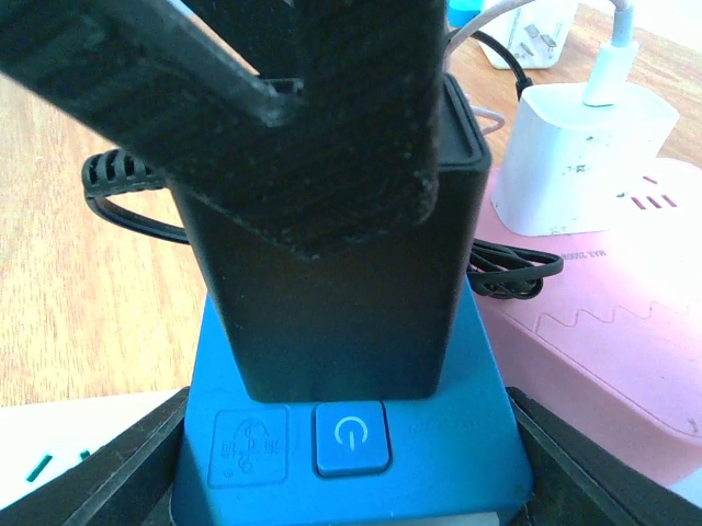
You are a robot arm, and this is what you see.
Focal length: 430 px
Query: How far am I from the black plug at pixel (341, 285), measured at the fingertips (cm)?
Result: 4.9 centimeters
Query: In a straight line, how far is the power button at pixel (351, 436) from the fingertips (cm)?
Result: 2.4 centimeters
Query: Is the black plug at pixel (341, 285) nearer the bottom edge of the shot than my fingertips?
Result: no
